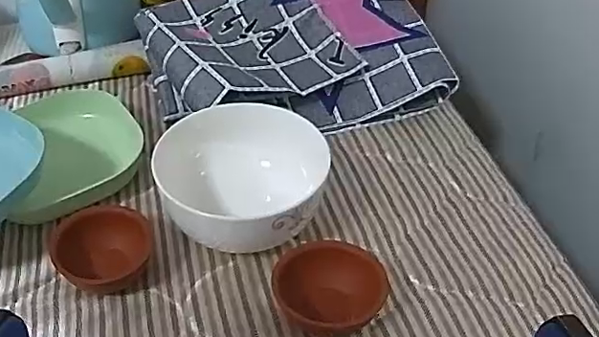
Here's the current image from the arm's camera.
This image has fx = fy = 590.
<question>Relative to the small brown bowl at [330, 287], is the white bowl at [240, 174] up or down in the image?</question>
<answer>up</answer>
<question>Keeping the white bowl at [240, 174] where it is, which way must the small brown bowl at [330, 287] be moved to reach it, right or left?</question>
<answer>left</answer>
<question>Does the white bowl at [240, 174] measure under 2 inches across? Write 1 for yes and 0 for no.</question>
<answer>0</answer>
